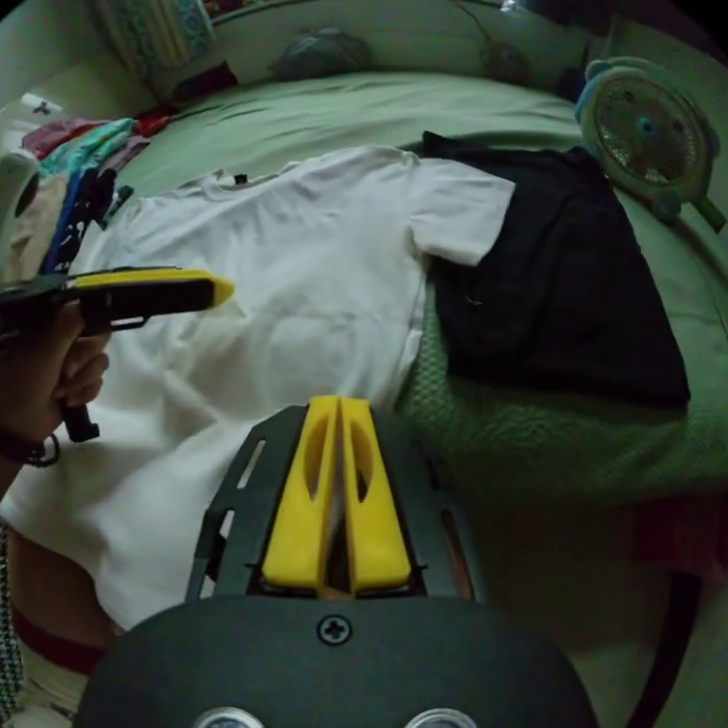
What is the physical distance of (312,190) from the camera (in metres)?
0.384

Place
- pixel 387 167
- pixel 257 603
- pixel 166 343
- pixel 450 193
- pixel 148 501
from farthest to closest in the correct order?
pixel 387 167
pixel 450 193
pixel 166 343
pixel 148 501
pixel 257 603

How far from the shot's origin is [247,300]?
0.298 meters

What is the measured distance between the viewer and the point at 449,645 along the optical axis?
3.5 cm

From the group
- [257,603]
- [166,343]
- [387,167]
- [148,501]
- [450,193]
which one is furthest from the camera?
[387,167]

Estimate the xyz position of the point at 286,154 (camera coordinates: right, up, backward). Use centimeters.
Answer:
(-14.0, 41.1, -48.0)

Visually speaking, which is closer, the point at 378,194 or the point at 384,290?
the point at 384,290

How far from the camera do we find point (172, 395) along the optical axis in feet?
0.846

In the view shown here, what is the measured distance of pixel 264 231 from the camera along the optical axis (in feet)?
1.191

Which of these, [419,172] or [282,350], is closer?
[282,350]

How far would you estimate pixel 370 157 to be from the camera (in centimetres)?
39.4

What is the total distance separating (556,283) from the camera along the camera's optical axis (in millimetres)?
269

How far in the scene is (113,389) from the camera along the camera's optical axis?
28.1cm

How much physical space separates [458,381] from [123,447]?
0.350m

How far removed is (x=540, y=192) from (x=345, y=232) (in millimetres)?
292

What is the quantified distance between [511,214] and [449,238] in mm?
119

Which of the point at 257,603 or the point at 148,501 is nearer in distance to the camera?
the point at 257,603

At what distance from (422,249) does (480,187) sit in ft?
0.516

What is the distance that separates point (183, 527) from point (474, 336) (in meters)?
0.309

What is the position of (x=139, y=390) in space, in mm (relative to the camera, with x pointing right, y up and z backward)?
(-256, -21, -271)

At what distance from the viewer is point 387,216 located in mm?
339

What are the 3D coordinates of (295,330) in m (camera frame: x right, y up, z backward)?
(-0.066, 0.034, -0.276)

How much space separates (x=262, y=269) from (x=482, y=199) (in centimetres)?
28.3
